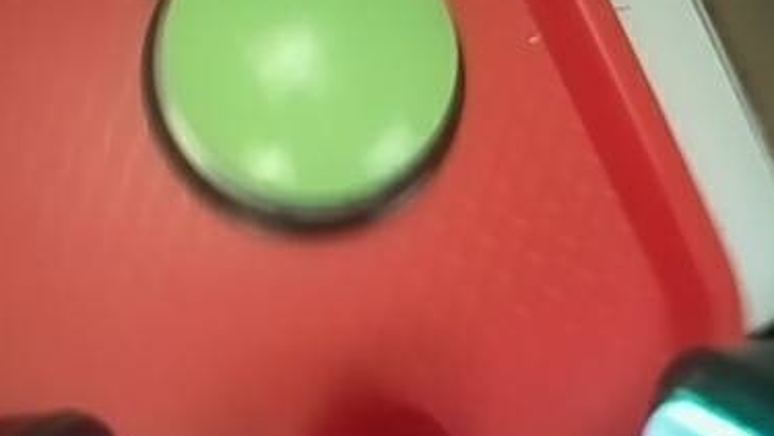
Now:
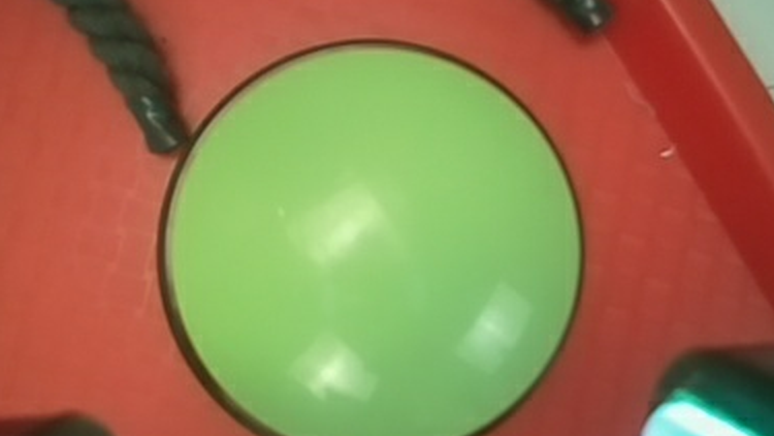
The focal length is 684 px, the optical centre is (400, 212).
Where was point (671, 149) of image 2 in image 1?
[537, 37]
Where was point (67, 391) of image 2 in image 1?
[51, 163]
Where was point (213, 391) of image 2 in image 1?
[181, 144]
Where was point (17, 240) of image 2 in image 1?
[24, 40]
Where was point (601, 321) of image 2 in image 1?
[474, 157]
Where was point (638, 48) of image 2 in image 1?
out of view
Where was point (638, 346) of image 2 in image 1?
[500, 179]
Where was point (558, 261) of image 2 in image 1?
[442, 75]
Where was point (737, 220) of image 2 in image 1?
[581, 93]
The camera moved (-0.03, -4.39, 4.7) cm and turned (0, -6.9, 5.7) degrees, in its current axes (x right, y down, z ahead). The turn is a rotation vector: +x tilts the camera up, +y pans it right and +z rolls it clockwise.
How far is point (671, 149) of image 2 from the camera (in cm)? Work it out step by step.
Match in image 1: (537, 37)
Lens distortion: small
With the camera's turn undone = (537, 37) rotated by (0, 6.9, -5.7) degrees = (606, 14)
Disparity in y = 14 - 149 = -135 px
Pixels from centre = 14 - 212 = -198 px
Depth = (focal length × move down - pixels from centre × move ahead) / disparity = (684 × (-4.39) - (-198) × 4.7) / (-135) = (-3002.76 - (-930.6)) / (-135) = -2072.16 / (-135) = 15.3 cm
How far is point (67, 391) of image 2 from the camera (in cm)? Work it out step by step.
Match in image 1: (51, 163)
Lens distortion: too large to triangulate
Estimated depth ≈ 14.5 cm
